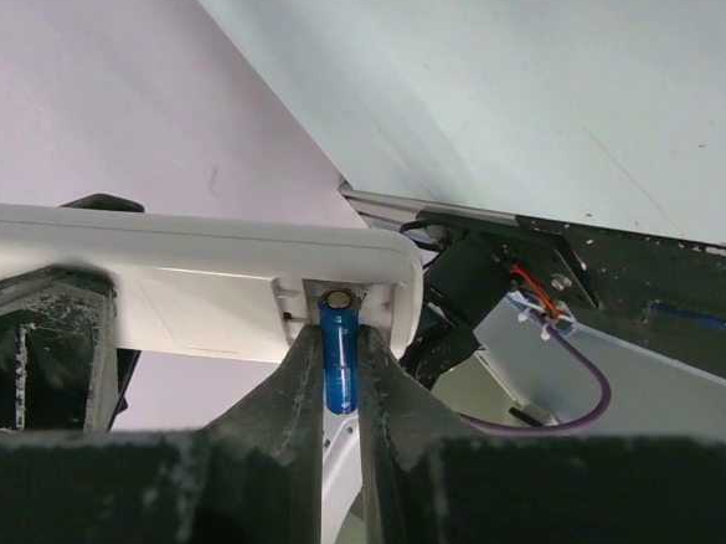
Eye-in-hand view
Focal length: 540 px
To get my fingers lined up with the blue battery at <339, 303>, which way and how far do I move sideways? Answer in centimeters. I'd say 0.1 centimetres left.
